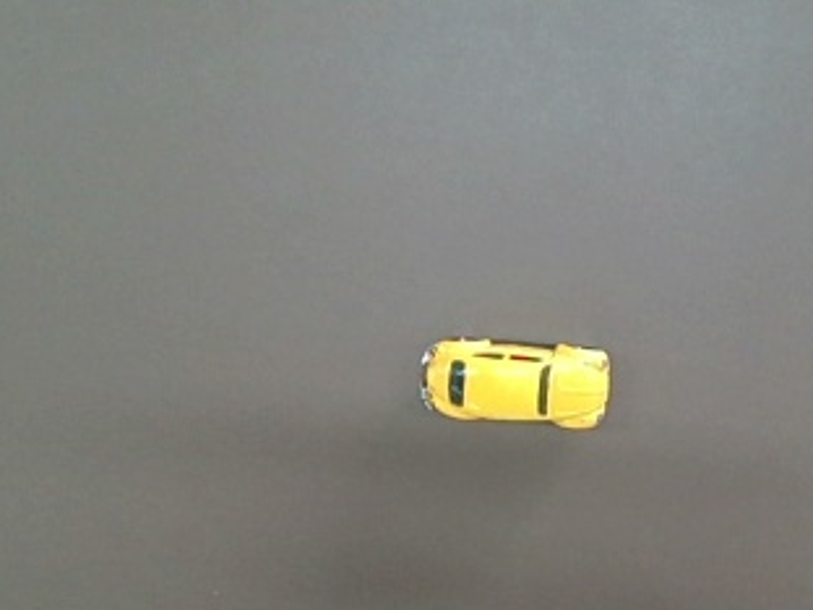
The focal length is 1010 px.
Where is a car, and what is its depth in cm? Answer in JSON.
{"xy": [478, 381], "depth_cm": 57.3}
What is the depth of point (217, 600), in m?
0.644
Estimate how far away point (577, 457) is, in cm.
61.3
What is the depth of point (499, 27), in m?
0.562
